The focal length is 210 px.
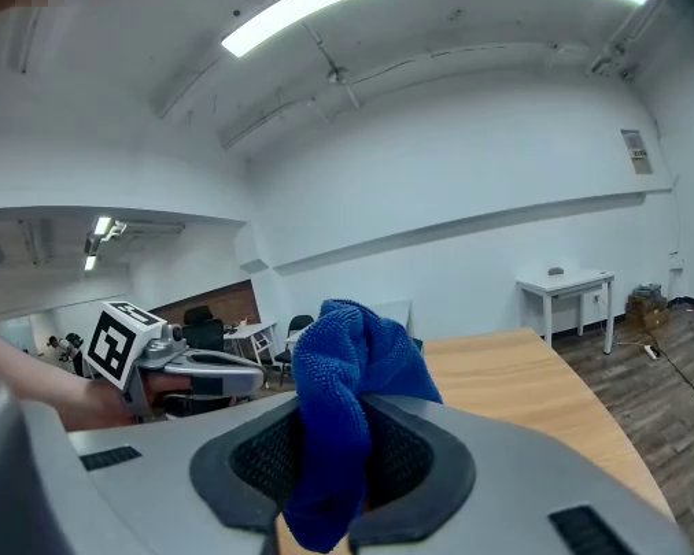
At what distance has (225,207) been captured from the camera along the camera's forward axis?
2244mm

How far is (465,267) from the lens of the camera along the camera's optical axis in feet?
6.930

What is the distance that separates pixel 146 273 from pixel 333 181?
17.722 ft

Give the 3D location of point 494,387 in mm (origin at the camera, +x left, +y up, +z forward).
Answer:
(-501, -360, 569)

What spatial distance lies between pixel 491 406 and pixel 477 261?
193.1 cm

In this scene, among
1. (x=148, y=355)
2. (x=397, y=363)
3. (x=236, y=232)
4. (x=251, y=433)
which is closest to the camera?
(x=251, y=433)

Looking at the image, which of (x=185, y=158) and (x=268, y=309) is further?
(x=268, y=309)

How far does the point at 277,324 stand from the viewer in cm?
281.8

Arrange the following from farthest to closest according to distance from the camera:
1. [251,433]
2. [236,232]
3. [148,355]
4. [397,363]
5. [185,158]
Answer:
[236,232], [185,158], [148,355], [397,363], [251,433]

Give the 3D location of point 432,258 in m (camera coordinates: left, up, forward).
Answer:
(-0.944, 0.216, 2.216)

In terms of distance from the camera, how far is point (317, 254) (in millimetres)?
2539

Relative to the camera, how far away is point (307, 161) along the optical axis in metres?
2.428

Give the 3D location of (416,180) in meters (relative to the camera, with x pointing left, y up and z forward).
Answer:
(-0.742, 1.041, 2.082)

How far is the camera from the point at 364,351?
0.311ft

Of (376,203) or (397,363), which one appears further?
(376,203)

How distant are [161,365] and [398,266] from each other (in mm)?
2337

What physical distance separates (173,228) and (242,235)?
2.024 meters

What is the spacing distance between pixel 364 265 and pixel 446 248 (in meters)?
0.947

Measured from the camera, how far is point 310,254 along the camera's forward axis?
2.569 metres

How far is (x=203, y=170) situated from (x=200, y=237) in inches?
64.41

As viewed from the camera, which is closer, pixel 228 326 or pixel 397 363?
pixel 397 363

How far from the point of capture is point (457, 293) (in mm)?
2164

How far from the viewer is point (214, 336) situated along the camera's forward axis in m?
2.027
